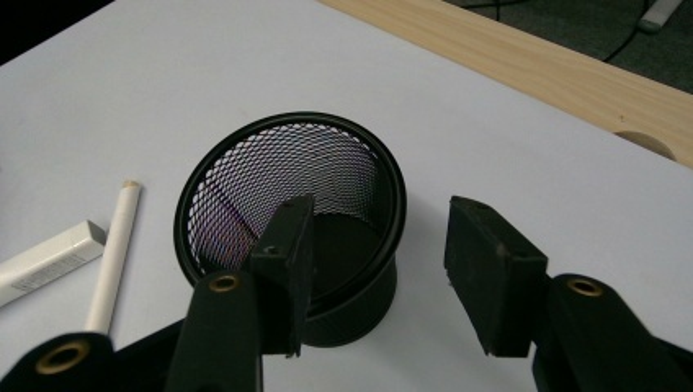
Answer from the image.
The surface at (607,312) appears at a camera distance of 0.06 meters.
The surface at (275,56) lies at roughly 0.33 meters from the camera.
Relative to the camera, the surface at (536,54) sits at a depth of 0.33 meters.
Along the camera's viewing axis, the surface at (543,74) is 0.31 meters out.
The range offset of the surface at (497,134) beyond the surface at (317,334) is 0.08 meters.
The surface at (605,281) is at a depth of 0.20 meters.
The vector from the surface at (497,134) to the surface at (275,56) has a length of 0.21 meters.
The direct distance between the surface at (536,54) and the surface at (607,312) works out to 0.33 meters.
